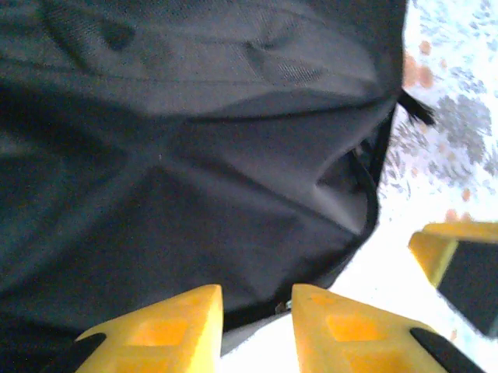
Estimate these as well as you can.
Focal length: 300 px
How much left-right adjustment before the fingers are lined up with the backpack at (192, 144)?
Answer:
39 mm left to line up with the backpack.
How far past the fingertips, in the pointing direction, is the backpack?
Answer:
Approximately 113 mm.
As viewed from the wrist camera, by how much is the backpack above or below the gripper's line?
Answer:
A correction of 13 mm up.
